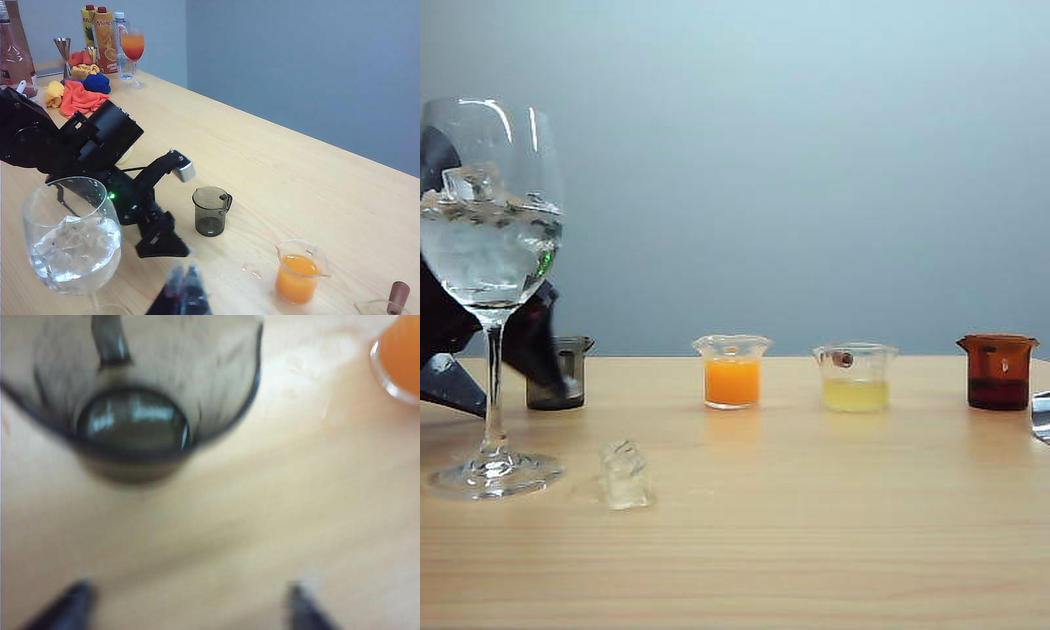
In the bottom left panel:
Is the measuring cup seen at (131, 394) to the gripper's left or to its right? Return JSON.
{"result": "left"}
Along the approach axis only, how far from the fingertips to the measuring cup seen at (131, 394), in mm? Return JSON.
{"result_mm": 56}
